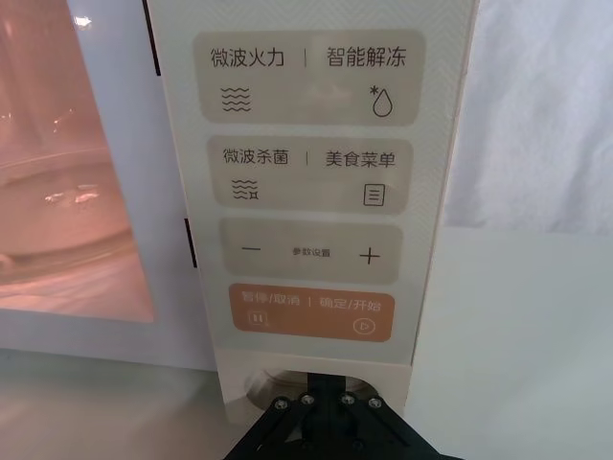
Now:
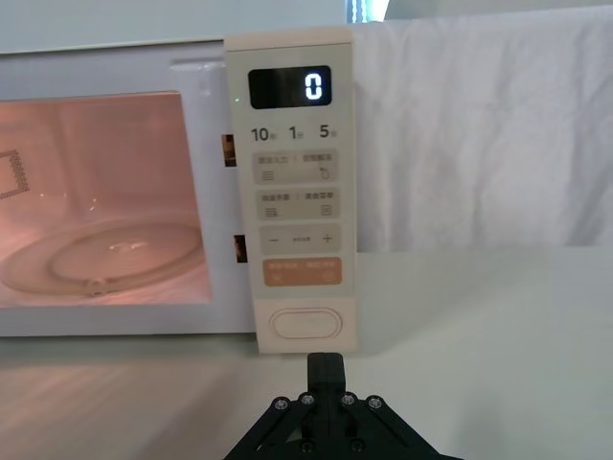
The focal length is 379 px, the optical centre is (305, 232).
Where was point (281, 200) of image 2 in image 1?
[267, 164]
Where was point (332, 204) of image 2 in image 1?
[390, 183]
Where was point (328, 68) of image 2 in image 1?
out of view
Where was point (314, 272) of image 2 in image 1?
[335, 317]
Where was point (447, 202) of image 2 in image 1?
[540, 161]
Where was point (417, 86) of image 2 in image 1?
out of view
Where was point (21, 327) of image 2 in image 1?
out of view
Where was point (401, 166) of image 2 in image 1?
[482, 102]
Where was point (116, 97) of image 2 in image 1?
out of view
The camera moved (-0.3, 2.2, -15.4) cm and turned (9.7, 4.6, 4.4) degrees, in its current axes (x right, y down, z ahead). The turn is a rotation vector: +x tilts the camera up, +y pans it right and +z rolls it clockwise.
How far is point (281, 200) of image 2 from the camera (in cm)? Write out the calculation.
In image 1: (267, 164)
Lens distortion: small
With the camera's turn undone = (267, 164) rotated by (-9.7, -4.6, -4.4) degrees = (234, 233)
Parallax in x = 234 - 281 = -47 px
Pixels from centre = 234 - 305 = -71 px
Depth = (focal length · move right - pixels from centre · move ahead) / parallax = (379 · (-0.3) - (-71) · (-15.4)) / (-47) = (-113.7 - 1093.4) / (-47) = -1207.1 / (-47) = 25.7 cm
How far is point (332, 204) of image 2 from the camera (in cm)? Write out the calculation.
In image 1: (390, 183)
Lens distortion: small
With the camera's turn undone = (390, 183) rotated by (-9.7, -4.6, -4.4) degrees = (356, 243)
Parallax in y = 243 - 204 = 39 px
Pixels from centre = 243 - 232 = 11 px
Depth = (focal length · move down - pixels from centre · move ahead) / parallax = (379 · 2.2 - 11 · (-15.4)) / 39 = (833.8 - (-169.4)) / 39 = 1003.2 / 39 = 25.7 cm
